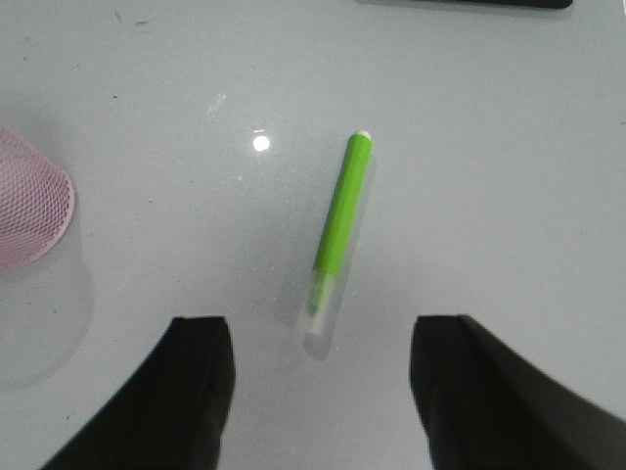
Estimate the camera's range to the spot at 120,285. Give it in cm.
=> 30.3
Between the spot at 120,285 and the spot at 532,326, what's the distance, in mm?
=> 246
